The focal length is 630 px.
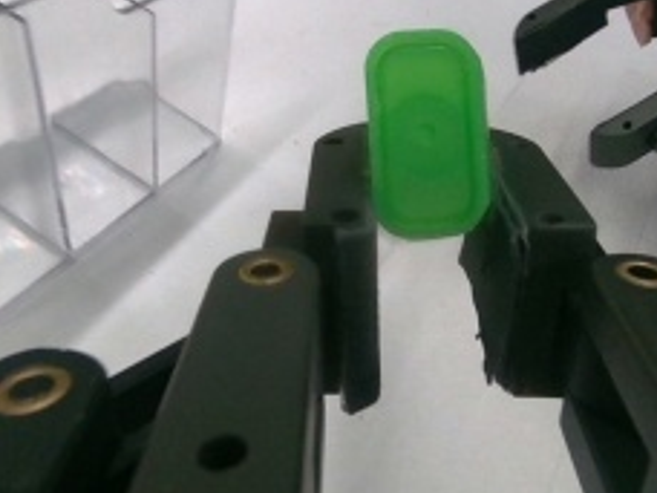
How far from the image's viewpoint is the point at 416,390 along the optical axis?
218 millimetres

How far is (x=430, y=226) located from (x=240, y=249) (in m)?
0.155

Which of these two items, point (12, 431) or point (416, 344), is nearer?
point (12, 431)

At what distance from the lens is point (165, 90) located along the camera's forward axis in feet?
0.700

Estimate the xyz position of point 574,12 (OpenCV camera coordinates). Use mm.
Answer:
(93, -88, 228)

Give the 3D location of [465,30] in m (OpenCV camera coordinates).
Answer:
(0.084, -0.131, 0.373)

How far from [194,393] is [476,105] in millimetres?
56

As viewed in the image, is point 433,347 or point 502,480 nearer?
point 502,480

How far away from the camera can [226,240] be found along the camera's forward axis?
0.794 feet

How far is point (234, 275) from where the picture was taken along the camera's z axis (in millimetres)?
80

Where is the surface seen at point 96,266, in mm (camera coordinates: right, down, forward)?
(-80, 7, 225)

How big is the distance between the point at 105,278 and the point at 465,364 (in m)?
0.132

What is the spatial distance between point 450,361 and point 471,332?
0.054ft

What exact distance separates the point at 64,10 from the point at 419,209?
11.1cm

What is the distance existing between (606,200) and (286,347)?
10.97 inches

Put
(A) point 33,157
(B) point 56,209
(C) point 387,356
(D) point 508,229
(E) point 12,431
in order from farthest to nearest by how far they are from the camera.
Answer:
(C) point 387,356
(B) point 56,209
(A) point 33,157
(D) point 508,229
(E) point 12,431

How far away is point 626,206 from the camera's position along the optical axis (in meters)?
0.304

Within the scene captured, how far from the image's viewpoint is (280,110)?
0.962 ft

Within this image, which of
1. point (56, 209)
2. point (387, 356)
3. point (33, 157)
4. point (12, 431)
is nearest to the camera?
point (12, 431)

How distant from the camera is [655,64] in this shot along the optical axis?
1.315 ft

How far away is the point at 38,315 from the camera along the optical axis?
0.210 meters

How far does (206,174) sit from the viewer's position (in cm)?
26.0

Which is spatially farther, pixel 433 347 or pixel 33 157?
pixel 433 347
